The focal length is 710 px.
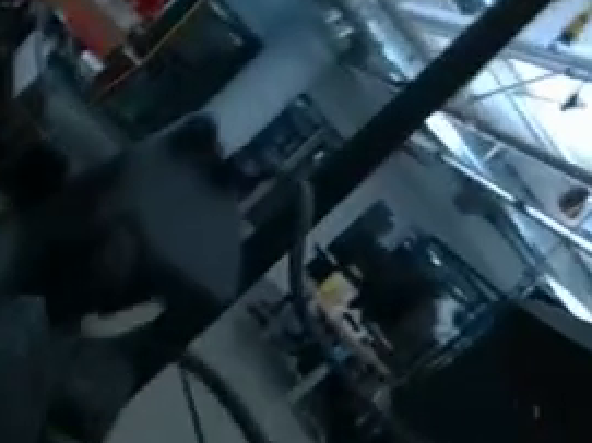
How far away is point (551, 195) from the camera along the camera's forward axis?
4.820 meters

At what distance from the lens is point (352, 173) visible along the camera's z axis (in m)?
0.778

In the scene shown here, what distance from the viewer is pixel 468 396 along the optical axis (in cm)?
272.4

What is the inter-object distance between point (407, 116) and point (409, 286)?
454.1 cm

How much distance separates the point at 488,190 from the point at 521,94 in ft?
2.645

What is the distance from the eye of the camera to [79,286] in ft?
0.829

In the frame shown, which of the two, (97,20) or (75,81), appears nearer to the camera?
(75,81)

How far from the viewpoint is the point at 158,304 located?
0.253m

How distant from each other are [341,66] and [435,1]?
0.774 m

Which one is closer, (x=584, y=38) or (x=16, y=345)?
(x=16, y=345)

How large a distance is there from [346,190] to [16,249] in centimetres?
53.2

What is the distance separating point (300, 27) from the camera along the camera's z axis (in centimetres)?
494.5

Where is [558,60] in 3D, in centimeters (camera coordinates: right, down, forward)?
(141.3, -88.3, 399.4)

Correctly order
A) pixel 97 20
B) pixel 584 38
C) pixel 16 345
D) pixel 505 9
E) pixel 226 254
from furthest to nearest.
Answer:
pixel 584 38, pixel 97 20, pixel 505 9, pixel 226 254, pixel 16 345

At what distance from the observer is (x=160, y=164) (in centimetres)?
25.5

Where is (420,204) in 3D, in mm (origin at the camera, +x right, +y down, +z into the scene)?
(883, -129, 5242)

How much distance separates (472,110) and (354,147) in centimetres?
425.8

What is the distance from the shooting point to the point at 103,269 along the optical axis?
0.802 ft

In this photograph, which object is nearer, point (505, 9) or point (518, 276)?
point (505, 9)

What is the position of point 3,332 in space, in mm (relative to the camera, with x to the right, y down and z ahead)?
(-38, 14, 89)

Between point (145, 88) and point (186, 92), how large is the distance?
304mm

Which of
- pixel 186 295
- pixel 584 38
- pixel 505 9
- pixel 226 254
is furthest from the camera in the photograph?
pixel 584 38

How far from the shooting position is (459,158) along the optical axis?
5152 mm
